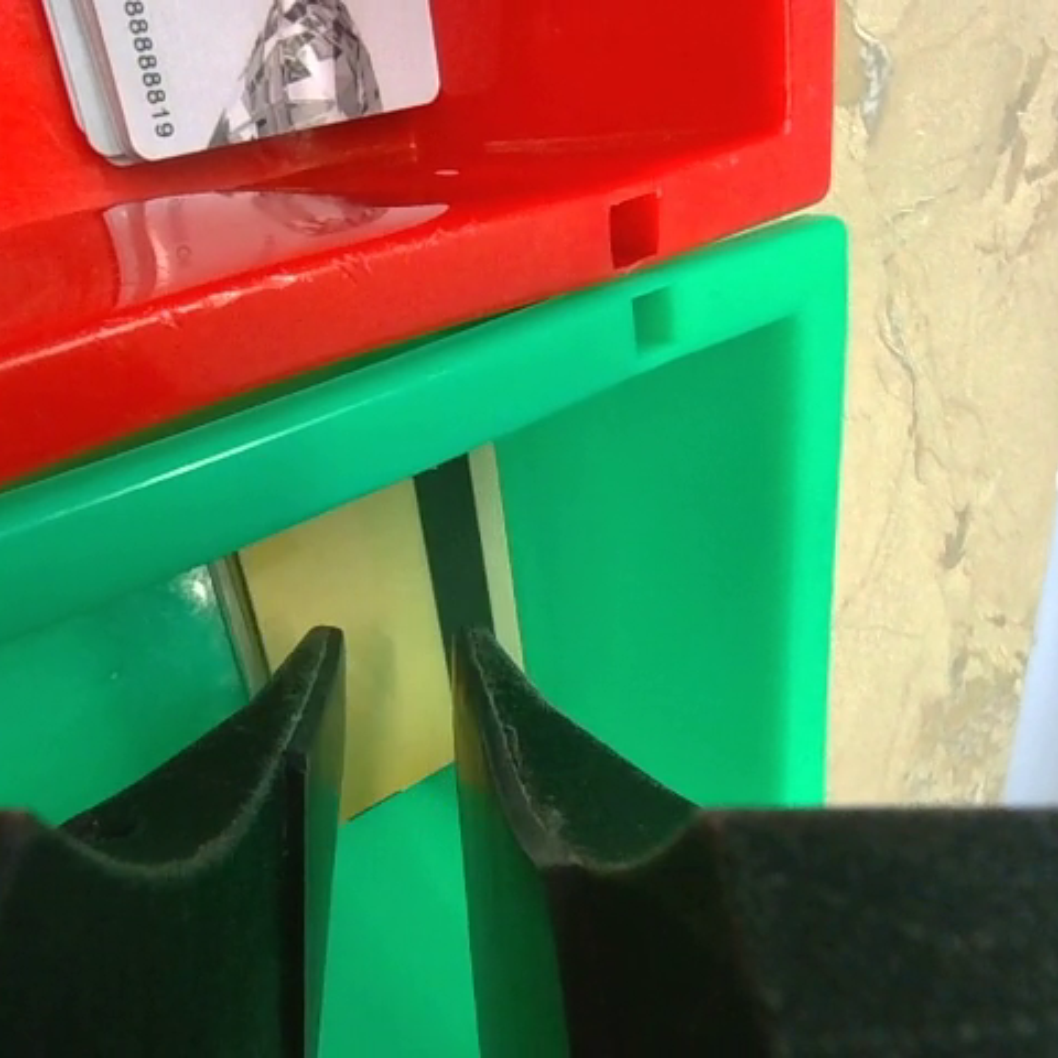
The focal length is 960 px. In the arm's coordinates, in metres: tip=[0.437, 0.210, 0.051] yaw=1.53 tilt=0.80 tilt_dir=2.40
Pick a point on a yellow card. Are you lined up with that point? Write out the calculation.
Yellow card: pixel (373, 596)
Going straight down, the gripper lands at: (297, 579)
Offset right in the image: about 0.016 m
Offset up in the image: about -0.006 m
Image right, in the arm's axes = (cos(yaw), sin(yaw)) = (cos(1.53), sin(1.53)) = (0.041, 0.999)
Image up, in the arm's axes = (-sin(yaw), cos(yaw)) = (-0.999, 0.041)
Move = offset right * image right + offset up * image up = 0.016 * (0.041, 0.999) + (-0.006) * (-0.999, 0.041) = (0.007, 0.016) m
Target = tip + move = (0.437, 0.210) + (0.007, 0.016) = (0.444, 0.226) m
Length of the move = sqrt(0.007^2 + 0.016^2) = 0.017 m
Lined up (within 0.02 m)? 0.017 < 0.02, so yes
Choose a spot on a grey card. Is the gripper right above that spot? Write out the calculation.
Grey card: pixel (250, 67)
Going straight down, the gripper lands at: (297, 579)
Offset right in the image: about -0.008 m
Offset up in the image: about 0.085 m
Image right, in the arm's axes = (cos(yaw), sin(yaw)) = (cos(1.53), sin(1.53)) = (0.041, 0.999)
Image up, in the arm's axes = (-sin(yaw), cos(yaw)) = (-0.999, 0.041)
Move = offset right * image right + offset up * image up = -0.008 * (0.041, 0.999) + 0.085 * (-0.999, 0.041) = (-0.085, -0.005) m
Target = tip + move = (0.437, 0.210) + (-0.085, -0.005) = (0.352, 0.205) m
Length of the move = sqrt((-0.085)^2 + (-0.005)^2) = 0.085 m
Lined up (within 0.02 m)? 0.085 >= 0.02, so no
